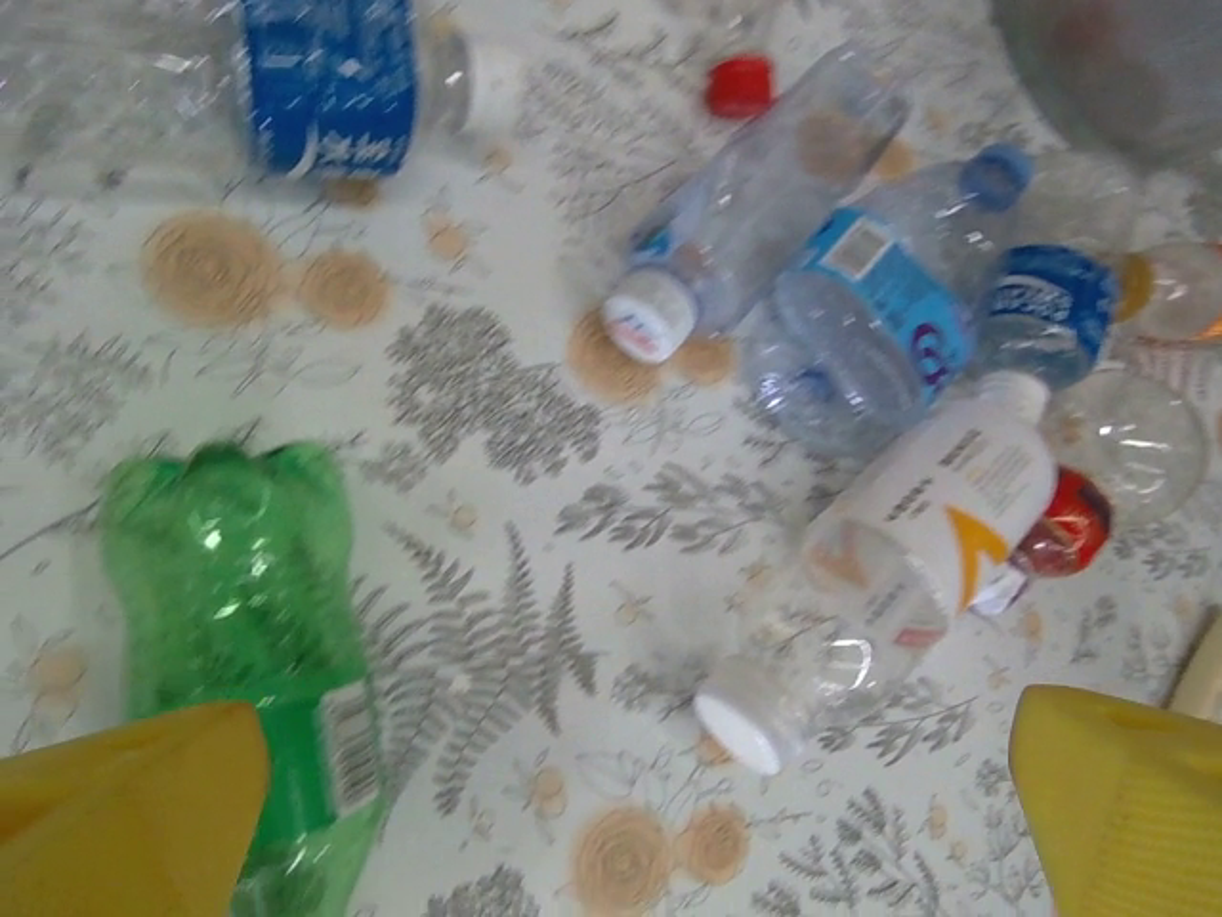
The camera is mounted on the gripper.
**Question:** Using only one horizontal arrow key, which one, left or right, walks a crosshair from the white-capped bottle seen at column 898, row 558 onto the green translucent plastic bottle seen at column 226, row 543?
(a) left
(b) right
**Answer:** (a) left

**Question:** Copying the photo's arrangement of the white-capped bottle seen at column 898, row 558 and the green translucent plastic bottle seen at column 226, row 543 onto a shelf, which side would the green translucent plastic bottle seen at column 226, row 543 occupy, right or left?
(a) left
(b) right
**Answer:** (a) left

